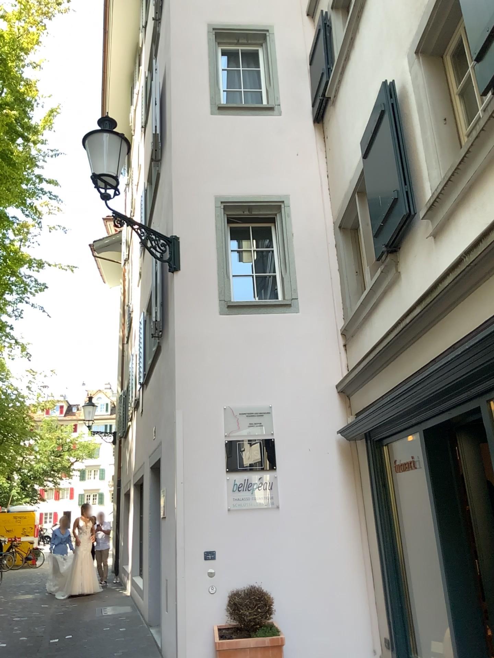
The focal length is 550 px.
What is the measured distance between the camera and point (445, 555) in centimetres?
386

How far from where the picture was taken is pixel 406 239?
4.02m

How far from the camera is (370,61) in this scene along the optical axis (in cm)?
471

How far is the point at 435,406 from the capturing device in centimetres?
357

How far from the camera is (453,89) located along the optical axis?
137 inches

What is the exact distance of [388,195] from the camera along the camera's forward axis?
416cm

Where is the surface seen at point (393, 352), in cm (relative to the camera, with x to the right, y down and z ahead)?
(111, 19, 418)

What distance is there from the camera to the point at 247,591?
461cm

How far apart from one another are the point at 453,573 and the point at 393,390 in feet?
4.32

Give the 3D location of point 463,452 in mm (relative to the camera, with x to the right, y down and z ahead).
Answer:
(1549, 902, 3953)

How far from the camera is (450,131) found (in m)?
3.51

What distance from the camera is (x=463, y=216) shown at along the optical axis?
9.99ft

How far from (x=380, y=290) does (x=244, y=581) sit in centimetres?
285

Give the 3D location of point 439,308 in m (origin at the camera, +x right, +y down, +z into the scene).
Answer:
(1.20, -0.12, 3.44)
